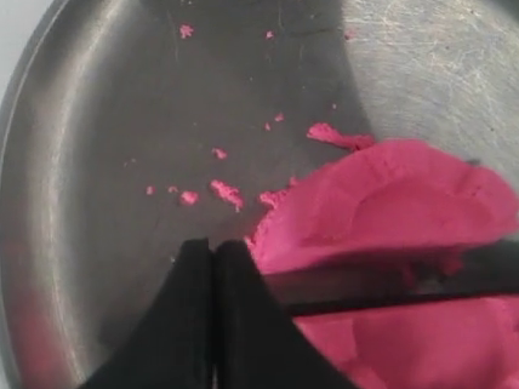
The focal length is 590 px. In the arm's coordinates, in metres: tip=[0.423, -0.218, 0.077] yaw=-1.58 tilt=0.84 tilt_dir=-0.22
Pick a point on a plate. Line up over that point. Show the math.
Plate: at (441, 34)
Spot straight below the gripper: (167, 322)
Offset right in the picture ~ 0.106 m
Offset up in the picture ~ 0.113 m
Picture right, in the arm's axes = (cos(yaw), sin(yaw)) = (cos(-1.58), sin(-1.58)) = (-0.009, -1.000)
Picture up, in the arm's axes = (-sin(yaw), cos(yaw)) = (1.000, -0.009)
Move = offset right * picture right + offset up * picture up = 0.106 * (-0.009, -1.000) + 0.113 * (1.000, -0.009) = (0.112, -0.107) m
New position = tip + move = (0.423, -0.218) + (0.112, -0.107) = (0.535, -0.325) m
Distance to move = sqrt(0.112**2 + (-0.107)**2) = 0.155 m
Lined up before the move (within 0.02 m)? 0.155 >= 0.02, so no
